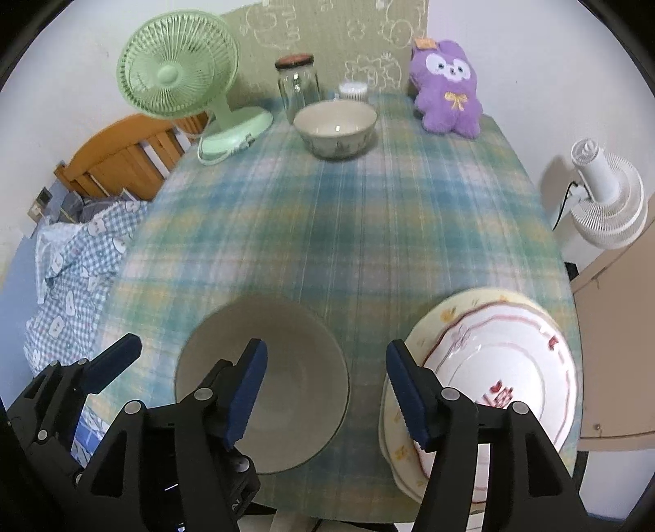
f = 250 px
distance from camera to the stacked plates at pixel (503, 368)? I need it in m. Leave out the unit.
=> 0.180
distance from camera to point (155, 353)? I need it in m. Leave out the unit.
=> 0.260
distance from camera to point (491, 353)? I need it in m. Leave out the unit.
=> 0.188
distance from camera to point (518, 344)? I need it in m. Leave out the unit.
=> 0.181
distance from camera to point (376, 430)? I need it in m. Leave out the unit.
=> 0.201
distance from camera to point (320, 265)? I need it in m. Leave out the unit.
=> 0.284
